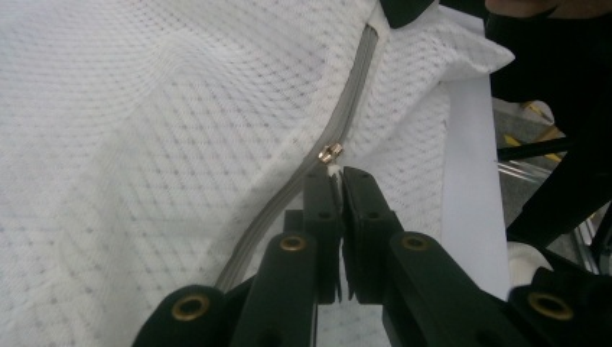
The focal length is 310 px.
viewer distance to the brass slider @ (329, 152) (cm) = 12.7
measured depth of the spot at (198, 182) (cm) = 12.0
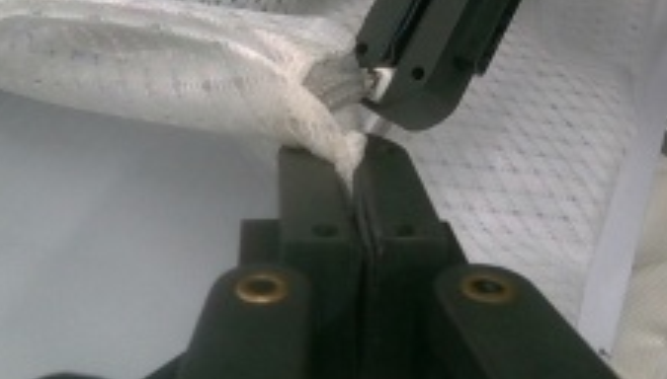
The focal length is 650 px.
viewer distance to the spot at (309, 84) (cm) = 11.8
measured depth of the spot at (81, 267) (cm) = 16.2
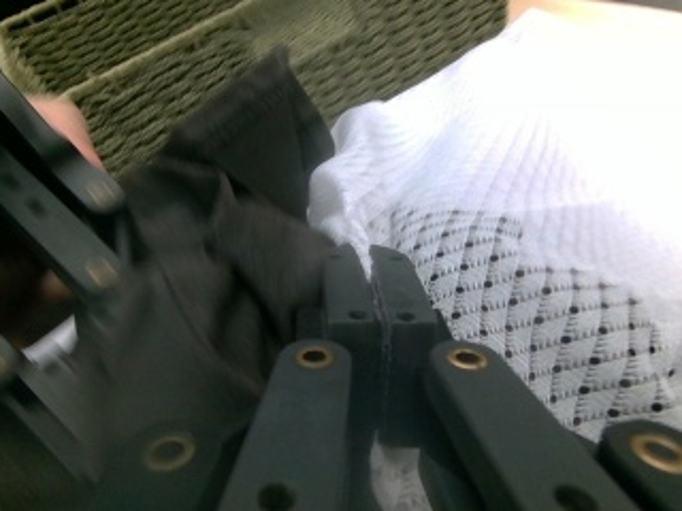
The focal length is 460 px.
viewer distance to the spot at (62, 41) (cm) = 43.5
measured depth of the spot at (20, 220) (cm) = 10.7
